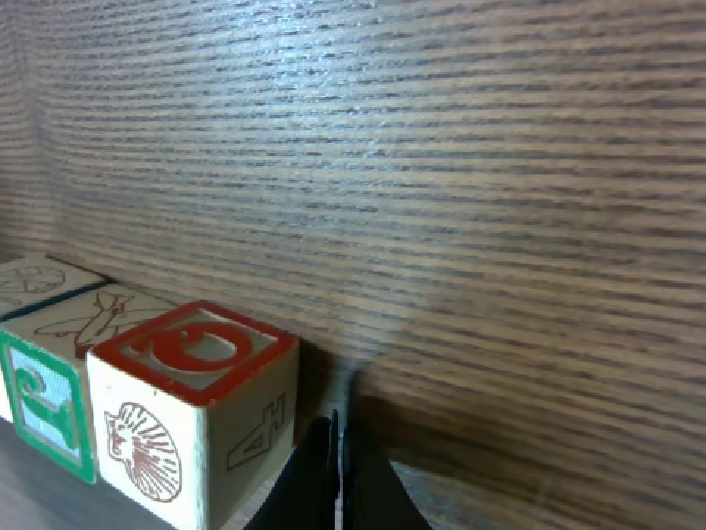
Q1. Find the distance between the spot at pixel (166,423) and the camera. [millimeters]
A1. Close to 80 mm.

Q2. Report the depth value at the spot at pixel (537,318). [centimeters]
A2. It's roughly 7.6 cm from the lens.

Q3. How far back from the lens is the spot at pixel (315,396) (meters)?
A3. 0.102 m from the camera.

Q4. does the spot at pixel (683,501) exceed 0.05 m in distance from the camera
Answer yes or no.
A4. Yes

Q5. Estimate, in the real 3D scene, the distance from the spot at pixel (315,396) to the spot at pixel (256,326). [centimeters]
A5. About 2.0 cm apart.

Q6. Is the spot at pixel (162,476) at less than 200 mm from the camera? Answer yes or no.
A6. Yes

